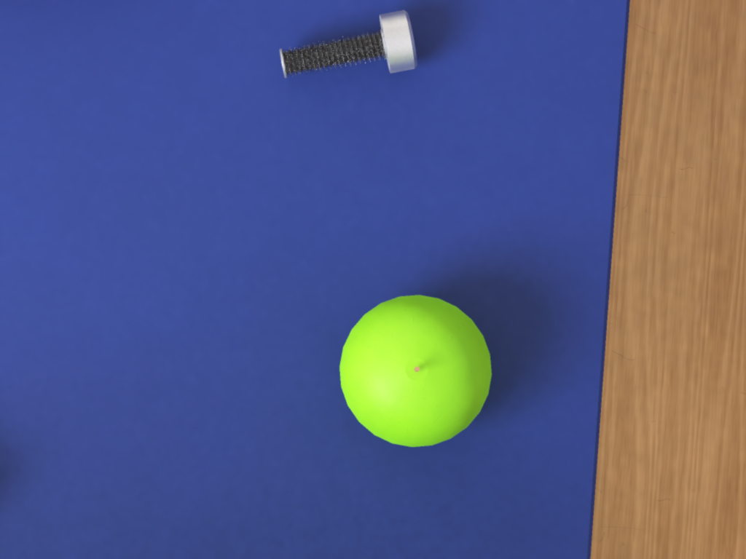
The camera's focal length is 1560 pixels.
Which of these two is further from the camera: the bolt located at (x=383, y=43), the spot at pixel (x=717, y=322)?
the spot at pixel (x=717, y=322)
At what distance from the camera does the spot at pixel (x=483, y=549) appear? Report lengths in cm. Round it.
80 cm
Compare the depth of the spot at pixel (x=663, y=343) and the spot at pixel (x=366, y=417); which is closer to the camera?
the spot at pixel (x=366, y=417)
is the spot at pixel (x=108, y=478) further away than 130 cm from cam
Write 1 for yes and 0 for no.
0
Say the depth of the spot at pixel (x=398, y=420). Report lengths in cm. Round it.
74 cm
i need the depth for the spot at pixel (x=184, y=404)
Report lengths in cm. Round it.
81 cm
